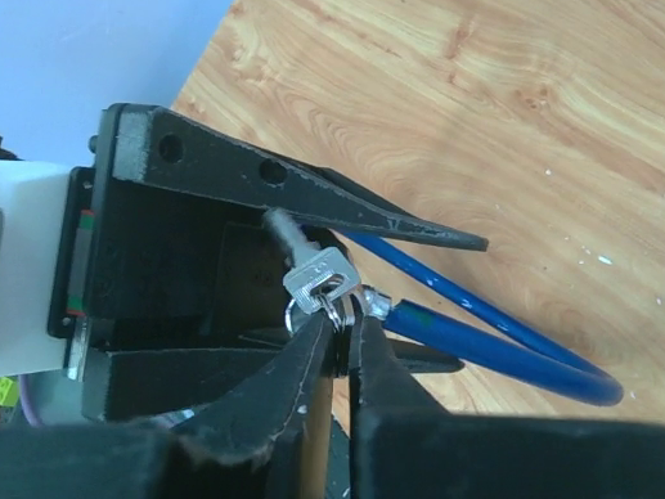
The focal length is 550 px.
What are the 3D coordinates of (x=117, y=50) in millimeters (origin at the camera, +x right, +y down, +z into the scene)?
(-252, -234, 664)

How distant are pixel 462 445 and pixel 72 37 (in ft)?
2.34

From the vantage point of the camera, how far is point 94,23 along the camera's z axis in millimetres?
634

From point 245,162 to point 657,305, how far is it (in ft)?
0.83

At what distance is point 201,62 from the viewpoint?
2.167 feet

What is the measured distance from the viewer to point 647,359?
295 mm

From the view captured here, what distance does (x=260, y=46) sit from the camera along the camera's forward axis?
1.942 ft

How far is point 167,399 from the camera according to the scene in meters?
0.16

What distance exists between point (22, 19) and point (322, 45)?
32.7 centimetres

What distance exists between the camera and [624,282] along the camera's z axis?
1.024 feet

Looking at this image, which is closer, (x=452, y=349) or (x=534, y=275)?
(x=452, y=349)

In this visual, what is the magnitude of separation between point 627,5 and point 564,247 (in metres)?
0.16

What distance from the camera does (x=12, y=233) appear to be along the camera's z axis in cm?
14.8

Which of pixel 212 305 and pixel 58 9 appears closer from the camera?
pixel 212 305

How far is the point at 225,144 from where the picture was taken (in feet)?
0.54

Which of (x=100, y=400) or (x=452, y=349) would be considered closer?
(x=100, y=400)

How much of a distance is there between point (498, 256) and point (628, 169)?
0.312ft

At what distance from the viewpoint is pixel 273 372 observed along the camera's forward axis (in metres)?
0.10

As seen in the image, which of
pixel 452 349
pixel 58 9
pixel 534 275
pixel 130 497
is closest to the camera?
pixel 130 497

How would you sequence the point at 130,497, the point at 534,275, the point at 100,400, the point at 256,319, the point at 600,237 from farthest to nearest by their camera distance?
the point at 534,275 → the point at 600,237 → the point at 256,319 → the point at 100,400 → the point at 130,497

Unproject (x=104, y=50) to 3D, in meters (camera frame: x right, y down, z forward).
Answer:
(-0.264, -0.231, 0.658)

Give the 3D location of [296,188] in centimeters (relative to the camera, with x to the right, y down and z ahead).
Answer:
(-1.1, -1.9, 17.4)

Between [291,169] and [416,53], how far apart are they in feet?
1.05
